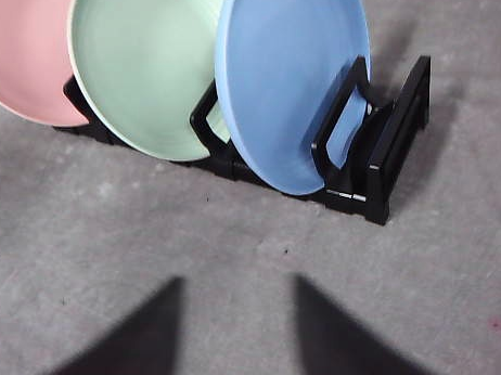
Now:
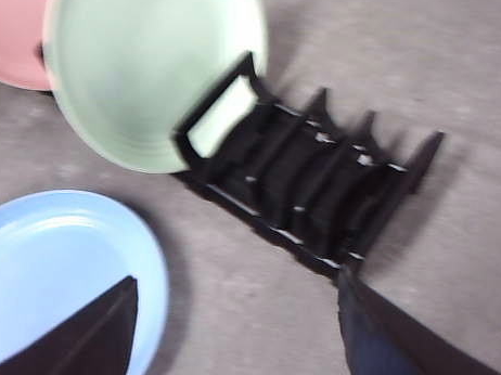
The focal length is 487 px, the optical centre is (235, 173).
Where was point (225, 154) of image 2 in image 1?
hidden
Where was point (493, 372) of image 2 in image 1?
on the gripper
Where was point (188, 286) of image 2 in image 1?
[226, 257]
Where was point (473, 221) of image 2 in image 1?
[478, 143]
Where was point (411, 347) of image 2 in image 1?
on the gripper
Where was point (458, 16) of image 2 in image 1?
out of view
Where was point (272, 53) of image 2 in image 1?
hidden
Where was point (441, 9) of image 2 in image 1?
out of view
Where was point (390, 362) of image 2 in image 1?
on the gripper
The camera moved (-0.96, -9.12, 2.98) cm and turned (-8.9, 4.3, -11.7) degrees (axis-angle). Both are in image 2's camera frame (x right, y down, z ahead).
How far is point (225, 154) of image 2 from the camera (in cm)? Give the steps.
Match in image 1: hidden, so can't triangulate
Depth by eye: about 42.5 cm
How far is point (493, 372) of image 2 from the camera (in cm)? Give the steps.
Match in image 1: it moves with the camera, so can't triangulate
Depth by eye: about 7.7 cm
